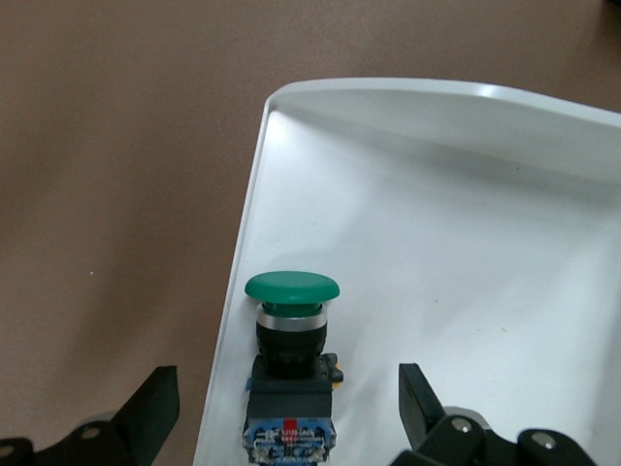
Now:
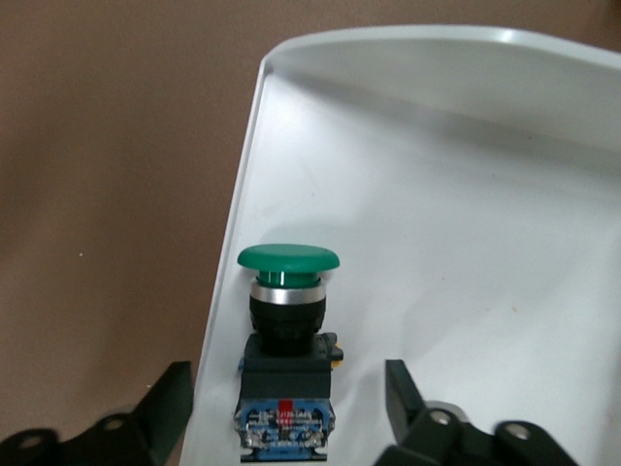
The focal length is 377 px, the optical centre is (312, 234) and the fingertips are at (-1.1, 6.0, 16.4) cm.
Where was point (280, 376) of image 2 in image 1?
[285, 397]
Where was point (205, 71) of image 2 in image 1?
[210, 97]
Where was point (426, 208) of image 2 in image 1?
[420, 236]
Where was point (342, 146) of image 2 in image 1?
[341, 178]
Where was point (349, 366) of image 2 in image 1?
[348, 385]
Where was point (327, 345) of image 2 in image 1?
[328, 366]
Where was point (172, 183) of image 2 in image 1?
[178, 203]
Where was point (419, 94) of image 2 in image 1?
[413, 132]
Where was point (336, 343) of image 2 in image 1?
[336, 364]
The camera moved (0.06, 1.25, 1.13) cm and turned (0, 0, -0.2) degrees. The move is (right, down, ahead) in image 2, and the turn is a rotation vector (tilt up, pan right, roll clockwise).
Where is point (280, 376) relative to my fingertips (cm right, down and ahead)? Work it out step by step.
Same point in image 1: (285, 397)
Lens distortion: small
Corrected for the turn = (285, 397) rotated by (0, 0, 0.2) degrees = (284, 397)
Shift in y = 397 - 376 = 21 px
Pixels from centre = 397 - 234 = 163 px
Depth = (focal length × move down - pixels from centre × move ahead) / shift = (377 × 1.25 - 163 × 1.13) / 21 = (471.25 - 184.19) / 21 = 287.06 / 21 = 13.7 cm
Right of the camera = (x - centre x) × depth / focal length = (280 - 312) × 13.7 / 377 = -1.2 cm
Down from the camera = (y - centre y) × depth / focal length = (376 - 234) × 13.7 / 377 = 5.2 cm
From the fingertips = (right, down, depth) - fingertips = (-1.2, 5.2, 13.7) - (-1.1, 6.0, 16.4) = (-0.1, -0.8, -2.7) cm
Between the fingers? maybe
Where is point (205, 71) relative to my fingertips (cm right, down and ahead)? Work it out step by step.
Same point in image 1: (210, 97)
Lens distortion: small
Corrected for the turn = (210, 97) rotated by (0, 0, 0.2) degrees = (210, 97)
Shift in y = 97 - 71 = 26 px
Pixels from centre = 97 - 234 = -137 px
Depth = (focal length × move down - pixels from centre × move ahead) / shift = (377 × 1.25 - (-137) × 1.13) / 26 = (471.25 - (-154.81)) / 26 = 626.06 / 26 = 24.1 cm
Right of the camera = (x - centre x) × depth / focal length = (205 - 312) × 24.1 / 377 = -6.8 cm
Down from the camera = (y - centre y) × depth / focal length = (71 - 234) × 24.1 / 377 = -10.4 cm
From the fingertips = (right, down, depth) - fingertips = (-6.8, -10.4, 24.1) - (-1.1, 6.0, 16.4) = (-5.7, -16.4, 7.7) cm
Between the fingers? no
